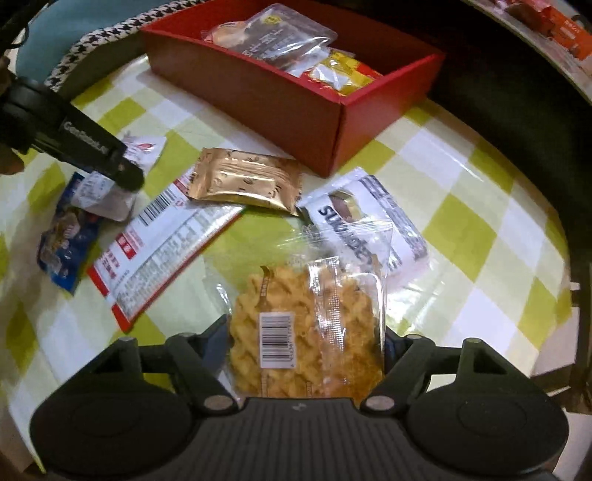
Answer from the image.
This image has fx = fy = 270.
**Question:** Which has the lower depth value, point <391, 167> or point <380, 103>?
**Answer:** Point <380, 103>.

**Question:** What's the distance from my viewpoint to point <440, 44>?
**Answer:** Approx. 8in.

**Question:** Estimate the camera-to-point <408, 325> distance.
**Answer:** Approx. 7in.

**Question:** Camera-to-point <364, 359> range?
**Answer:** Approx. 4in.

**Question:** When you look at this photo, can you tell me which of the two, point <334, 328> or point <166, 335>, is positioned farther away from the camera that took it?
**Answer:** Point <166, 335>.

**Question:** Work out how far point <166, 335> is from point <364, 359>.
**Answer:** Approx. 5in.

